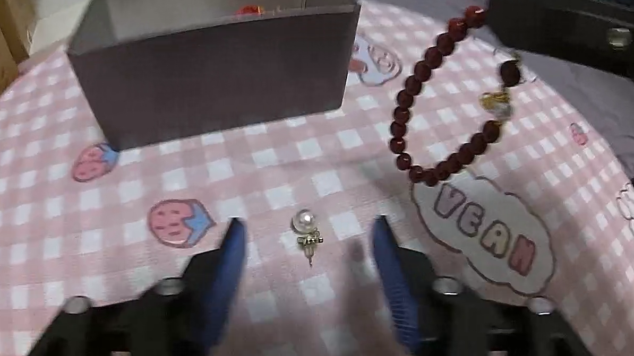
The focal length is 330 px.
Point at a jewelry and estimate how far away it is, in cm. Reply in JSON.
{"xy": [305, 220], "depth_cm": 14.7}
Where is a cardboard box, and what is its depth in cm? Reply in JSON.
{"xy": [166, 62], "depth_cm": 13.5}
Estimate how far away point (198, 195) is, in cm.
15.1
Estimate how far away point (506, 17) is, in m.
0.073
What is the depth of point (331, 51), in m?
0.163
